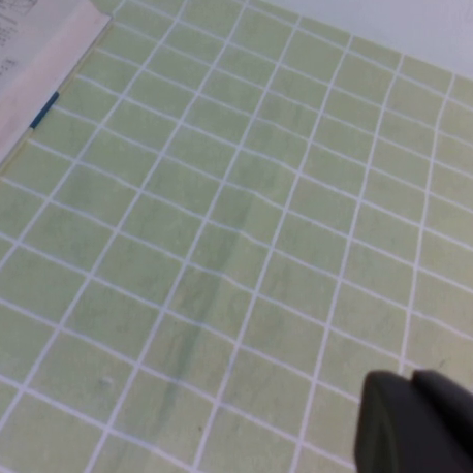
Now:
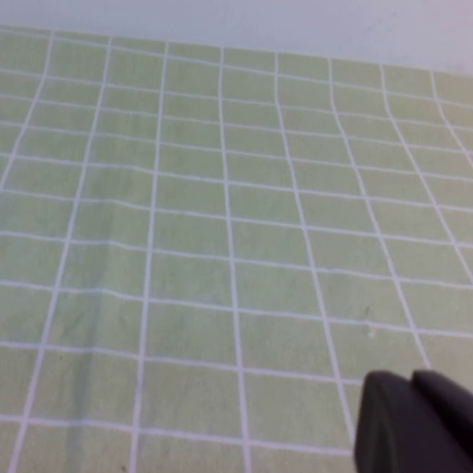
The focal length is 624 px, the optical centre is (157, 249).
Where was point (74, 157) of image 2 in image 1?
[232, 138]
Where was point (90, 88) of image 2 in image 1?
[265, 66]
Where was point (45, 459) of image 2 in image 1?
[146, 401]
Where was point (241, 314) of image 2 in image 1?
[331, 332]
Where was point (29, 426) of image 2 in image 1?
[140, 371]
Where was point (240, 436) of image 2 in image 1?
[296, 435]
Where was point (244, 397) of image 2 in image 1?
[310, 404]
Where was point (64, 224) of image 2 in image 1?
[207, 203]
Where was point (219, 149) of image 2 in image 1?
[364, 163]
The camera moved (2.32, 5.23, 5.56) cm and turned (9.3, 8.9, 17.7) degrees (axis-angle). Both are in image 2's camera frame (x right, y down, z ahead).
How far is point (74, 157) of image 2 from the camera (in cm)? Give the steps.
Match in image 1: (232, 138)
Lens distortion: small
With the camera's turn undone = (232, 138) rotated by (-9.3, -8.9, -17.7) degrees = (114, 237)
Disparity in y = 237 - 157 = 80 px
Pixels from centre = 237 - 249 = -12 px
Depth = (focal length * move down - pixels from centre * move ahead) / disparity = (624 * 5.23 - (-12) * 5.56) / 80 = (3263.52 - (-66.72)) / 80 = 3330.24 / 80 = 41.6 cm
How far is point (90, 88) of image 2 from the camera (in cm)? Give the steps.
Match in image 1: (265, 66)
Lens distortion: small
With the camera's turn undone = (265, 66) rotated by (-9.3, -8.9, -17.7) degrees = (124, 163)
Disparity in y = 163 - 88 = 75 px
Pixels from centre = 163 - 249 = -86 px
Depth = (focal length * move down - pixels from centre * move ahead) / disparity = (624 * 5.23 - (-86) * 5.56) / 75 = (3263.52 - (-478.16)) / 75 = 3741.68 / 75 = 49.9 cm
